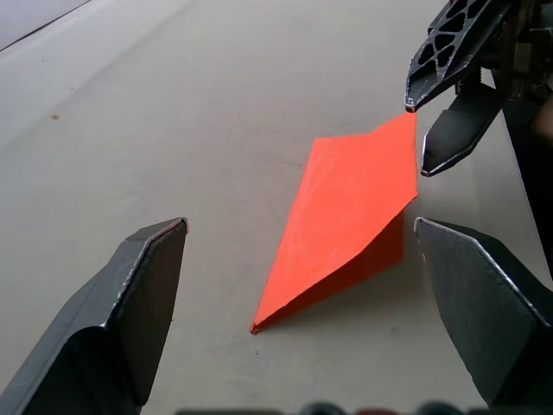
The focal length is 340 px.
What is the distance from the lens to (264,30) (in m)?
0.33

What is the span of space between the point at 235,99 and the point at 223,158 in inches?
2.40

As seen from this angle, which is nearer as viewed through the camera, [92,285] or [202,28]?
[92,285]

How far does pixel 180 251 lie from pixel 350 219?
0.11 meters

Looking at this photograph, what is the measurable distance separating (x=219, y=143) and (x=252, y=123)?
0.03 metres

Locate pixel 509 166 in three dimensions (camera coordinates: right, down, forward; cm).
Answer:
(19.6, -3.4, 28.4)

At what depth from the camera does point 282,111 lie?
0.26 metres

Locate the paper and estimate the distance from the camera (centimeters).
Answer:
[346, 215], 19.1 centimeters

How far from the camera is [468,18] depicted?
0.564ft

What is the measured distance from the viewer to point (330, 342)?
16.1 cm

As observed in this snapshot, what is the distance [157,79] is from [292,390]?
0.712 feet

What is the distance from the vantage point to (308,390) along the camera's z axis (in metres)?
0.15

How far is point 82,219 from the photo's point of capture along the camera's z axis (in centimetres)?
16.7

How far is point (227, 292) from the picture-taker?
16.4 centimetres

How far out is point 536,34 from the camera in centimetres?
16.6

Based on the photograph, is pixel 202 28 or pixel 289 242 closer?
pixel 289 242

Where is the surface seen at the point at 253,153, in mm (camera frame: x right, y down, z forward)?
(-15, -35, 225)

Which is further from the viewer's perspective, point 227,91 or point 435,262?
point 227,91
